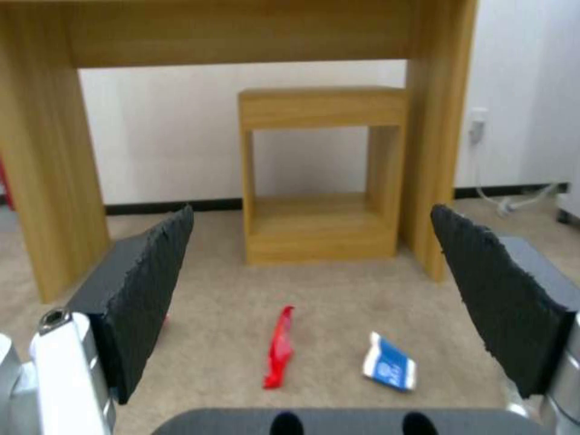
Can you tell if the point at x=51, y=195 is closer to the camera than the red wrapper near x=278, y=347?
no
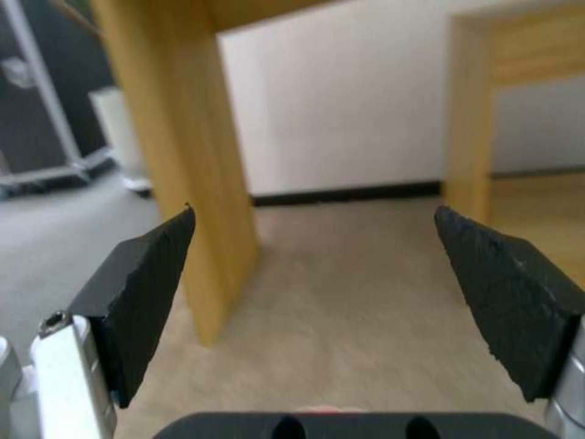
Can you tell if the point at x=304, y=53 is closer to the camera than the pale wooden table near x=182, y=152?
no
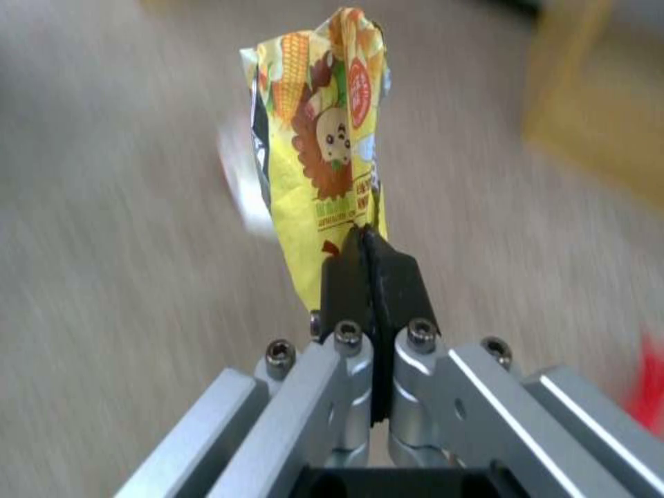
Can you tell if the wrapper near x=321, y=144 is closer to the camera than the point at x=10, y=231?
yes
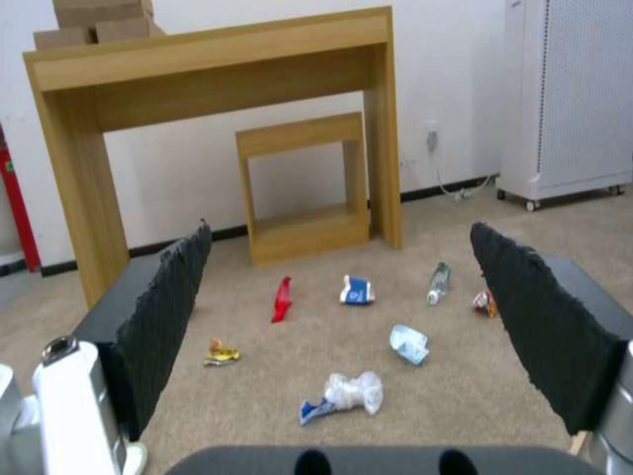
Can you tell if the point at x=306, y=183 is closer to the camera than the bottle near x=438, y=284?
no
